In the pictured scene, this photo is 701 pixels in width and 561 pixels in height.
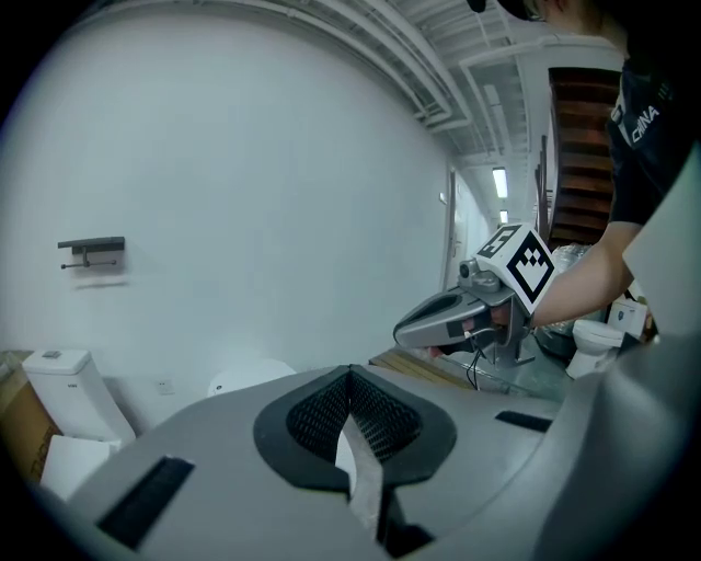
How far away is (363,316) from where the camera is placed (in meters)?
1.132

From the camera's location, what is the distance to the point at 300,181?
71.8 centimetres

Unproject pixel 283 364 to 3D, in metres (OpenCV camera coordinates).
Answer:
(-0.310, 0.386, 0.697)

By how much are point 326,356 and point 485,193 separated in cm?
473.6

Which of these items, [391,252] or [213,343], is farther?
[391,252]

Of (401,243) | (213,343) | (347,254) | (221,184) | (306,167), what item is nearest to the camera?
(221,184)

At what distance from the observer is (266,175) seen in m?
0.617

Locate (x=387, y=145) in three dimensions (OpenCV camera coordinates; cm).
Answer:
(28.4, -103.7, 103.4)

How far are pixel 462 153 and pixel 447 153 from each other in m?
0.344

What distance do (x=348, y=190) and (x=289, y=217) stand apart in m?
0.403

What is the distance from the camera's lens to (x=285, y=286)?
2.493 ft

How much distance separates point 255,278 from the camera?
66.7 centimetres

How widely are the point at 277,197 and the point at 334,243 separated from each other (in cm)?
37.4

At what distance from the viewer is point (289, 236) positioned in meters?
0.736

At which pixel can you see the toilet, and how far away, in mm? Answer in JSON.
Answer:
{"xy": [253, 377], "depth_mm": 566}

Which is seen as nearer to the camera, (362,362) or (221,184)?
(221,184)

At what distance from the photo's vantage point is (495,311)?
133 millimetres

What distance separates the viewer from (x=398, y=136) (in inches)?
43.15
